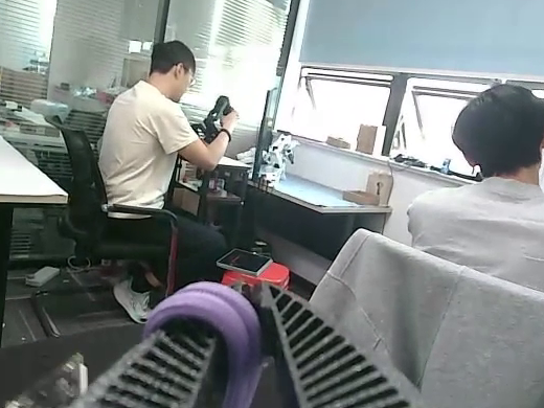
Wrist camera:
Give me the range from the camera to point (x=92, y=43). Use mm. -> 2704 millimetres
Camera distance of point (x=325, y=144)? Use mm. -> 3252 millimetres
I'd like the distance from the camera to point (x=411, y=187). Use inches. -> 107.6 inches
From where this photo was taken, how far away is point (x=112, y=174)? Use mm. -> 2110 millimetres
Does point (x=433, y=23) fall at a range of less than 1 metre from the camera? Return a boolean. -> false
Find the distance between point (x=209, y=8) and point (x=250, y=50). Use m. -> 0.386 metres
